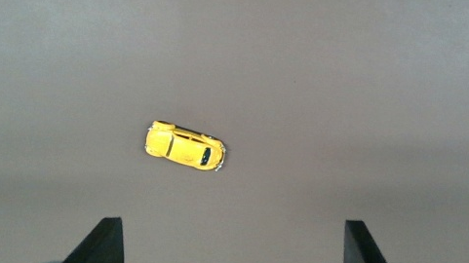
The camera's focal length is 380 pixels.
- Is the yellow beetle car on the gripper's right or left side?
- left
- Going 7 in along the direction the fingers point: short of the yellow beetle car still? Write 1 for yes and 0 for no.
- 1
